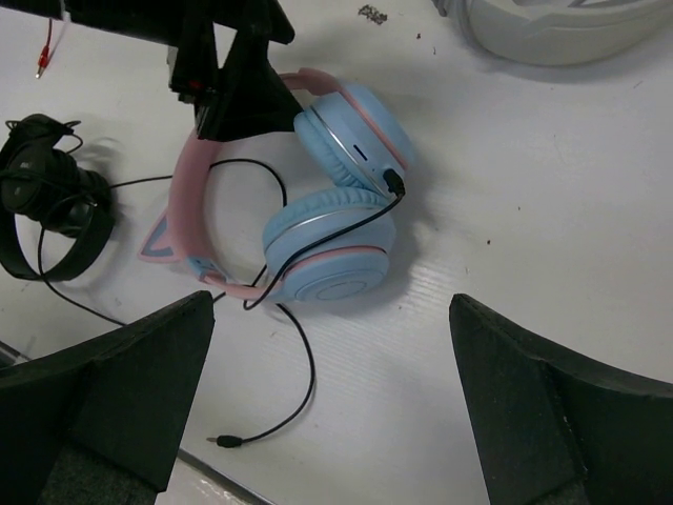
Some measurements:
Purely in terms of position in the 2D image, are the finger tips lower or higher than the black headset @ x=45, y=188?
lower
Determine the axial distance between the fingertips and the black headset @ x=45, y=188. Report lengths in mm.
180mm
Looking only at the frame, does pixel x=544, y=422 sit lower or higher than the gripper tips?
lower
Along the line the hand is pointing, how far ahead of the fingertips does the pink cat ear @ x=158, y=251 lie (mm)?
132mm
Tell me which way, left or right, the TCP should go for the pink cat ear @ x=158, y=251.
left
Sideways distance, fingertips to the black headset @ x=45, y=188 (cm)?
25.1cm left
